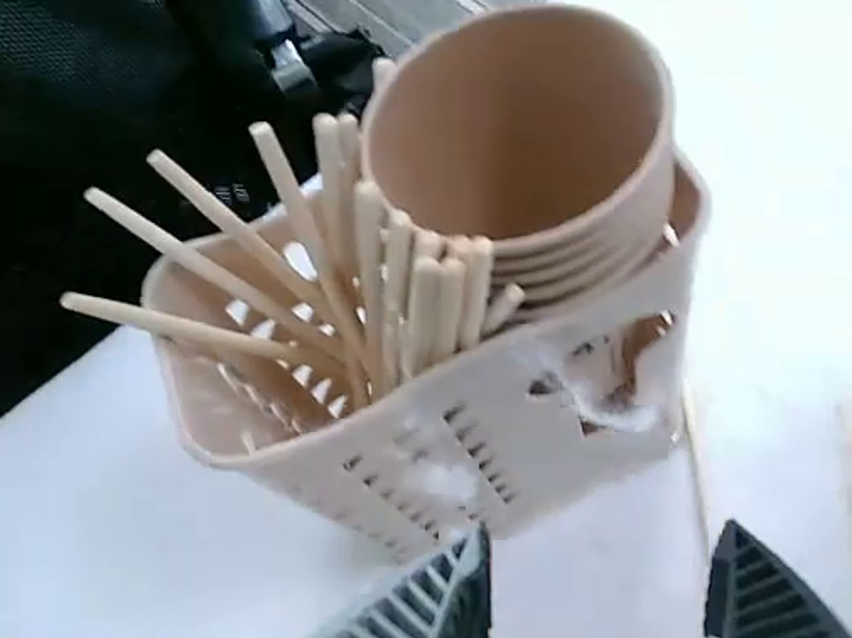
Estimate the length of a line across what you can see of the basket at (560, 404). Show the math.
True size ~ 13.6 cm
Edges: (238, 470), (686, 312)
Size in pixels = sqrt((686 - 238)**2 + (470 - 312)**2) = 475 px
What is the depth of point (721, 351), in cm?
35.3
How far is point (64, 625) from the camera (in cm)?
35.3
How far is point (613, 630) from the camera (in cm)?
31.2
